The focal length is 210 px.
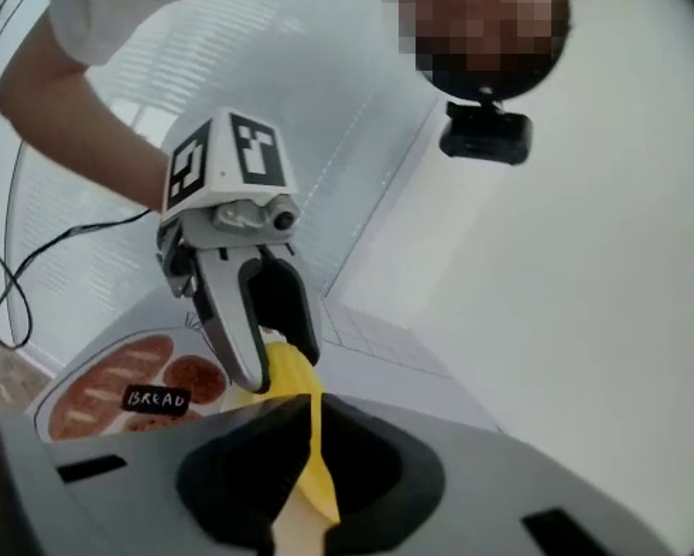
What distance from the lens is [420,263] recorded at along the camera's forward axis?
591mm

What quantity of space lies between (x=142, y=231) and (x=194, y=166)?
450mm

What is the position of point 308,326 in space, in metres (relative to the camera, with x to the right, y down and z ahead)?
(-0.031, 0.039, 0.169)

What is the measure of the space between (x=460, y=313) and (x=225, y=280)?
554 millimetres

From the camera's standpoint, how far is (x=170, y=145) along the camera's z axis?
1.134 ft

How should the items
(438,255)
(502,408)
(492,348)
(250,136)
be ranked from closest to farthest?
(250,136)
(502,408)
(492,348)
(438,255)

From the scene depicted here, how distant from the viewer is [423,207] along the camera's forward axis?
547 mm

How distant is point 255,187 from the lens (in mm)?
128

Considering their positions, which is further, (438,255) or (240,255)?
(438,255)

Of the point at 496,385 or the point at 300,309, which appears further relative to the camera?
the point at 496,385

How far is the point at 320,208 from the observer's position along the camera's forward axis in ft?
1.620

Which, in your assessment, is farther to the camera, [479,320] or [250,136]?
[479,320]

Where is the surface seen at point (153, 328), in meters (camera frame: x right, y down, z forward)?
(-0.175, 0.045, 0.144)

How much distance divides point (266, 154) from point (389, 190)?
418mm

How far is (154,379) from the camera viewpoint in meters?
0.105

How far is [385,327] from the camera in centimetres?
54.4

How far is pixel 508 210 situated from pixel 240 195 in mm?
644

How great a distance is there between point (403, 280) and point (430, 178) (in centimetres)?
28.0

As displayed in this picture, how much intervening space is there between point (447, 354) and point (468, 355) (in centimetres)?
5.9

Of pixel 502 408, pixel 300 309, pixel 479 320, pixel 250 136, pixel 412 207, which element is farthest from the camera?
pixel 412 207

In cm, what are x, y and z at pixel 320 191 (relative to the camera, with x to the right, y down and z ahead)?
(-6.0, -20.3, 48.3)

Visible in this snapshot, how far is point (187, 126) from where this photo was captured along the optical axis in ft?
1.142

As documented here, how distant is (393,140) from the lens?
494mm
